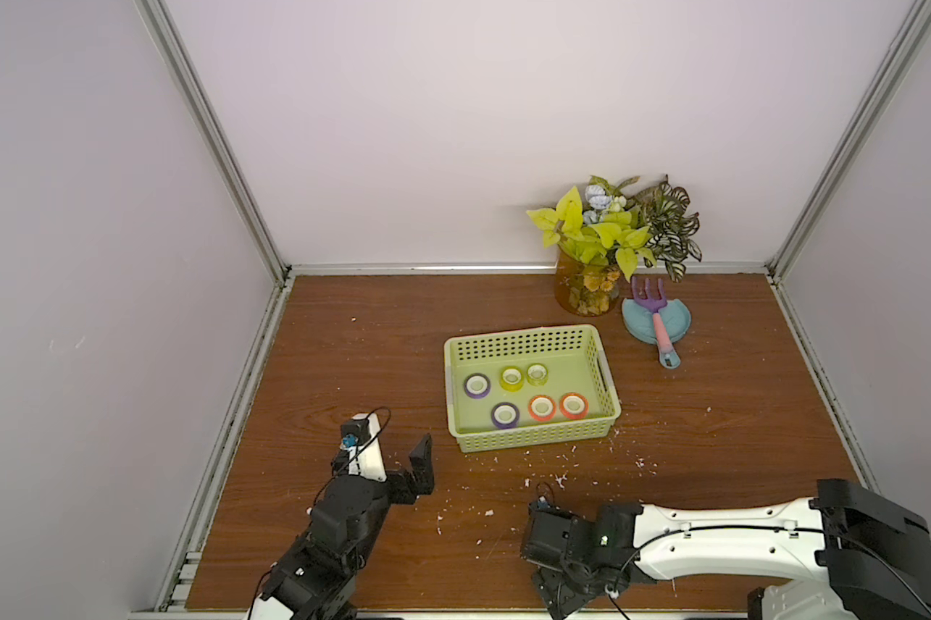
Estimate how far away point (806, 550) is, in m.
0.444
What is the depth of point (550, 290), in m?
1.188
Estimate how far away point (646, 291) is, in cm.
118.5
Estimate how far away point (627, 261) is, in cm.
94.2
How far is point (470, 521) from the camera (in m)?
0.871
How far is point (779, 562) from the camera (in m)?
0.455
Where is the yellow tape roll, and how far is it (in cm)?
(511, 377), 103.3 cm
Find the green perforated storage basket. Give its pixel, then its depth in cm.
(503, 391), 102.0 cm
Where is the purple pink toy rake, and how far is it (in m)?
(656, 301), 1.166 m
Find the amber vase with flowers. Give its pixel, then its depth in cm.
(599, 232), 93.5 cm
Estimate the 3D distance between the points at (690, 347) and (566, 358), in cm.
26.9
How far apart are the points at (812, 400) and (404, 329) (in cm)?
83.6
